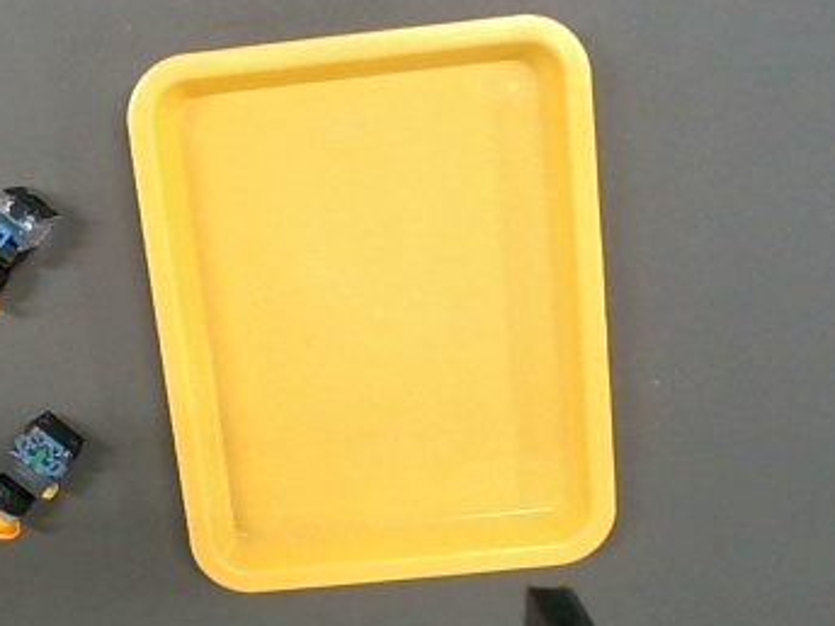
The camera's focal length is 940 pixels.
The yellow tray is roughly twenty-seven centimetres across.
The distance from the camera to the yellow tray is fifty-nine centimetres.
